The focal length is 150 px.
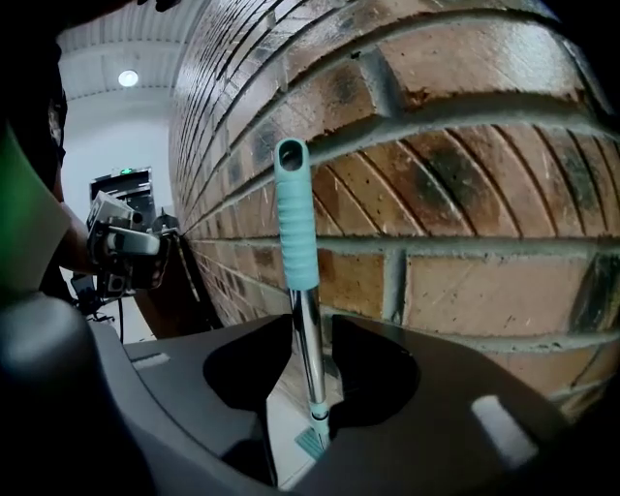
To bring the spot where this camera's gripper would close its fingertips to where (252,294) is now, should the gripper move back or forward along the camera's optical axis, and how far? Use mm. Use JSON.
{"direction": "forward", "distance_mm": 123}

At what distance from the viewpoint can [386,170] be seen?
63 millimetres

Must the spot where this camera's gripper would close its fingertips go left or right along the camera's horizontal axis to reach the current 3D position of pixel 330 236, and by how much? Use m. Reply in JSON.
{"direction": "right", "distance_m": 0.020}

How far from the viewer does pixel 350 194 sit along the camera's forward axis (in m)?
0.080

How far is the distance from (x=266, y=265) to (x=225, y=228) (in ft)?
0.419

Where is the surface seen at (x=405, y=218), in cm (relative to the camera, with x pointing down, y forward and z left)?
(-1.3, 6.4, -4.6)

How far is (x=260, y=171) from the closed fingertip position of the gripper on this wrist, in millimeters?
133

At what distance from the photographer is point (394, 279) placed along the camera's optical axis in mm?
75

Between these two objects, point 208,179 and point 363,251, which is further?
point 208,179

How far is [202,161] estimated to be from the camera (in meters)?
0.253

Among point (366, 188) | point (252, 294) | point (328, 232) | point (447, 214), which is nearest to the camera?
point (447, 214)

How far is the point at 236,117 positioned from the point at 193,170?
34.4 cm

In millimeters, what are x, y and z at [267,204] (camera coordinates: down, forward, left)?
(-38, 134, 42)

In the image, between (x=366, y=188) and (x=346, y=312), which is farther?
(x=346, y=312)

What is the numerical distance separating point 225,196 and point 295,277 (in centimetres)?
18.6

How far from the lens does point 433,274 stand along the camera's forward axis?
61 millimetres

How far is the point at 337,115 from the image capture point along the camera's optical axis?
0.228 feet

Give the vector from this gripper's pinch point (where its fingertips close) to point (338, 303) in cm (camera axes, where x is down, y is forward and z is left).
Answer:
(-0.7, 0.1, -2.8)

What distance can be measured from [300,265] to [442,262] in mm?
79

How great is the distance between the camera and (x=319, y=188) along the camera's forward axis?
0.302 ft

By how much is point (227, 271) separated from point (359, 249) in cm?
31.4

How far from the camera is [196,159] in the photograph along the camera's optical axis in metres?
0.296

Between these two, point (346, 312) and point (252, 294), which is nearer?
point (346, 312)

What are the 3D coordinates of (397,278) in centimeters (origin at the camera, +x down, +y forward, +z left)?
(1.9, 7.4, -4.8)

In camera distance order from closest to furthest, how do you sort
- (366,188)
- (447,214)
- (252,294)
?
1. (447,214)
2. (366,188)
3. (252,294)

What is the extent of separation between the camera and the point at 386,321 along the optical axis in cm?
8.5

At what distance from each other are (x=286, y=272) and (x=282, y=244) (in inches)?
0.84
